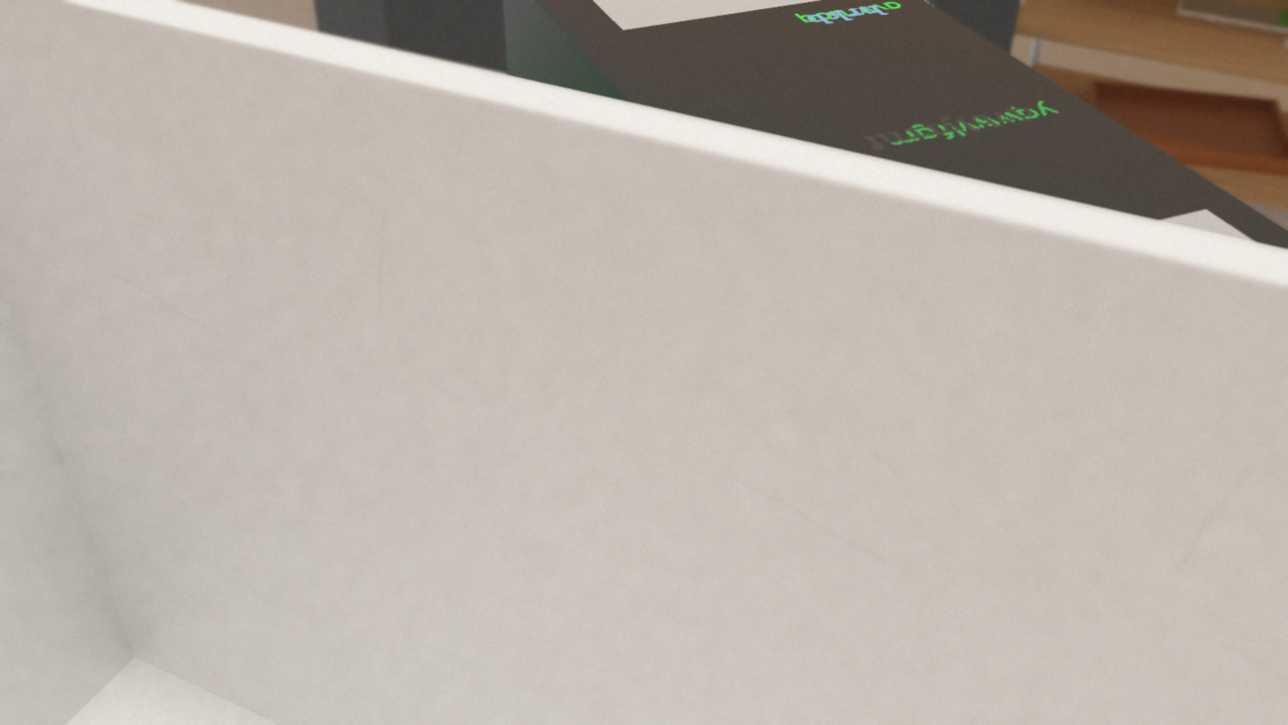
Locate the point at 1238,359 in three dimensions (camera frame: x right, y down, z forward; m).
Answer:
(0.044, 0.000, 0.092)

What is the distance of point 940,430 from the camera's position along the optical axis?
0.108 metres

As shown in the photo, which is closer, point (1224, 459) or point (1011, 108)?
point (1224, 459)

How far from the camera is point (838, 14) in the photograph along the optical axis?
25.7 centimetres

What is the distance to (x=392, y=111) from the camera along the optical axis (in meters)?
0.116

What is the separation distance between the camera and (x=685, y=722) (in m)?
0.148

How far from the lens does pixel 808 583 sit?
12.6 cm

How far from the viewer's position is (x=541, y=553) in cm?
14.3

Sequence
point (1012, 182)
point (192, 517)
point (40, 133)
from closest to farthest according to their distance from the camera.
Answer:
point (40, 133) → point (192, 517) → point (1012, 182)

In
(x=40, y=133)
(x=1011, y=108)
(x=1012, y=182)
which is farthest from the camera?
(x=1011, y=108)

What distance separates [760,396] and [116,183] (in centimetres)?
7.8

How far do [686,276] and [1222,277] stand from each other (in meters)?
0.043

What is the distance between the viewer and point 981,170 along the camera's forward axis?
0.203 m

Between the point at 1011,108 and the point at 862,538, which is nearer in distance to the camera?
the point at 862,538

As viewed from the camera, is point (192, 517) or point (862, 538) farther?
point (192, 517)

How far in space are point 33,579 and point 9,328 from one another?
0.040m

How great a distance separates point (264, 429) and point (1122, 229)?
10.4 centimetres

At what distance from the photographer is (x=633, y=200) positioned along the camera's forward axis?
0.358ft

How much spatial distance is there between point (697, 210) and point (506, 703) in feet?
0.276

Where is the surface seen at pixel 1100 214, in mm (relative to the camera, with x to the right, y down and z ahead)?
(35, -11, 95)

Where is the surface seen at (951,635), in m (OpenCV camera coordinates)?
(0.030, 0.026, 0.121)

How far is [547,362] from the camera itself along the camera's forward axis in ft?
0.410

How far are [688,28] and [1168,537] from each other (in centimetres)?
17.1
